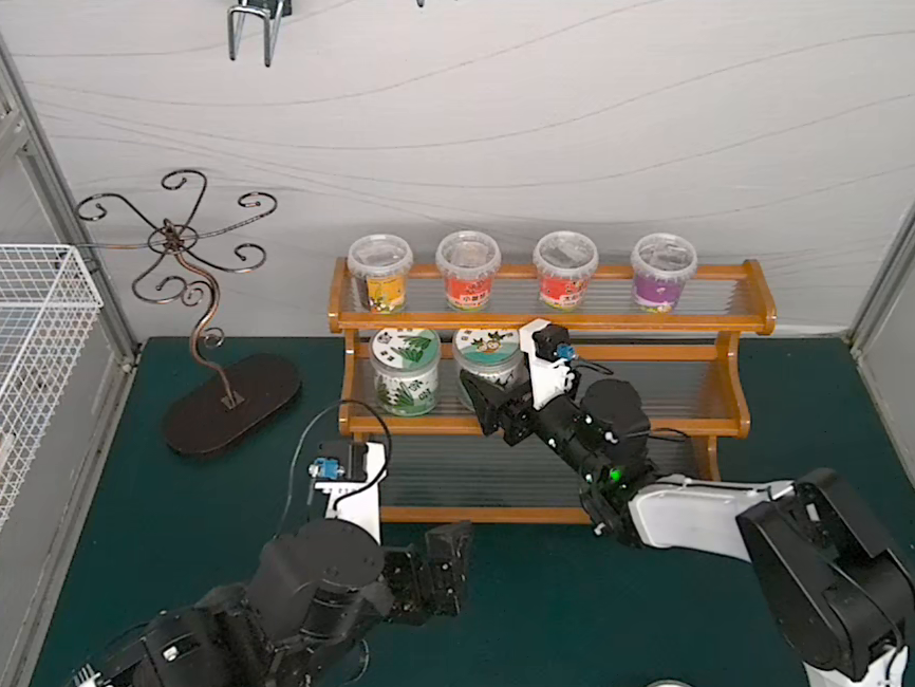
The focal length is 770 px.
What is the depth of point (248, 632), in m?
0.489
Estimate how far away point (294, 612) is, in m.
0.460
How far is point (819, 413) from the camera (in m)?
1.177
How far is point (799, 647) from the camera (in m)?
0.578
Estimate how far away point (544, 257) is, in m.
0.839
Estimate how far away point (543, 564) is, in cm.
101.2
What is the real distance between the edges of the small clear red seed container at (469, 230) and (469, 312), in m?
0.090
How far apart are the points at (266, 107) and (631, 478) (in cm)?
64.7
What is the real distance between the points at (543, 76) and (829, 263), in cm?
54.1
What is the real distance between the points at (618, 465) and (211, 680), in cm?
45.9
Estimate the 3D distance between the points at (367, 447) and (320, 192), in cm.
61.7
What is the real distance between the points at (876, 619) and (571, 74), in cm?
68.9
